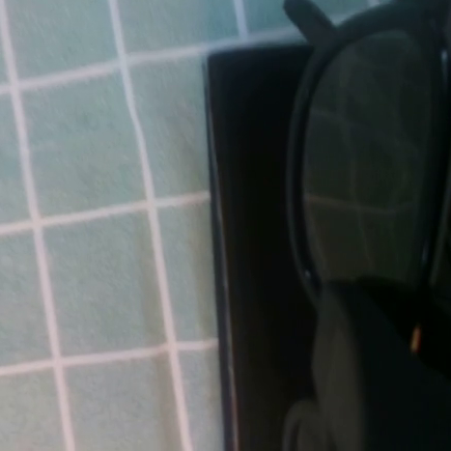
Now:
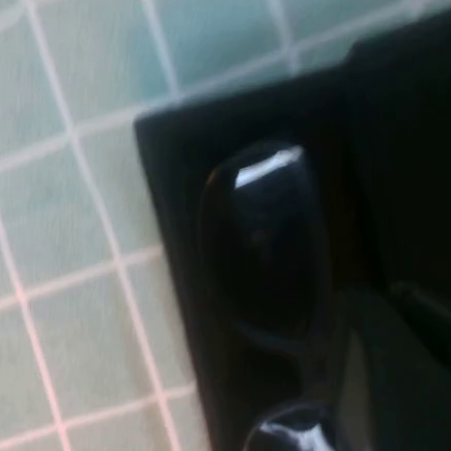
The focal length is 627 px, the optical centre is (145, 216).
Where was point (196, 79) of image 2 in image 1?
[265, 25]
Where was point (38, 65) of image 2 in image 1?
out of view
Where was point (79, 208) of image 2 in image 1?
[116, 142]
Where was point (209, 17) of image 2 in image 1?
out of view
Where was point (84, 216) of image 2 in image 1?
[120, 150]
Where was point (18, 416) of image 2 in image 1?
[12, 347]
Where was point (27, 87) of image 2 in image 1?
out of view
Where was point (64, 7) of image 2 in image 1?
out of view
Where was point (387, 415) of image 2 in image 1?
on the gripper
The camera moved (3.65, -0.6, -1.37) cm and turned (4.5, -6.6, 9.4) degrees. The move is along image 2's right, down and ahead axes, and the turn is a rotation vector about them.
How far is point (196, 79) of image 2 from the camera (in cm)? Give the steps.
In image 1: (265, 25)
Lens distortion: small
With the camera's turn undone = (265, 25) rotated by (-4.5, 6.6, -9.4) degrees = (309, 50)
Shift in x = 309 - 196 = 113 px
Pixels from centre = 309 - 145 = 164 px
Depth = (focal length × move right - pixels from centre × move ahead) / shift = (627 × 3.65 - 164 × (-1.37)) / 113 = (2288.55 - (-224.68)) / 113 = 2513.23 / 113 = 22.2 cm
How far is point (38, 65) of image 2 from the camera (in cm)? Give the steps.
In image 1: out of view, so can't triangulate
Depth ≈ 23.1 cm
